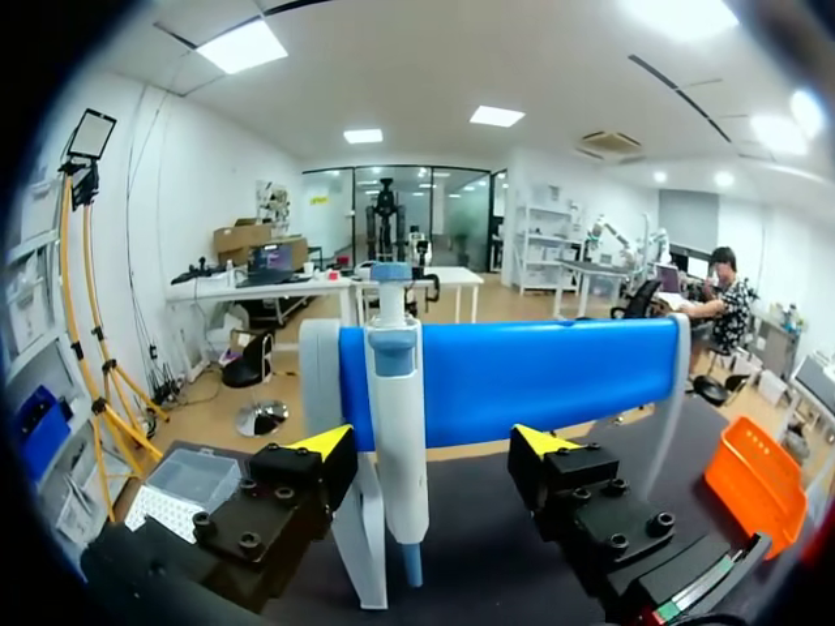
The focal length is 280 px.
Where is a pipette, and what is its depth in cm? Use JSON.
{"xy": [394, 417], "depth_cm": 11.0}
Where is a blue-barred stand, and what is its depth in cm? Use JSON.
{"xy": [548, 376], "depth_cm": 15.2}
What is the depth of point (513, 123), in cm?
283.0
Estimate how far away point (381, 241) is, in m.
2.840
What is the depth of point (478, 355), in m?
0.146
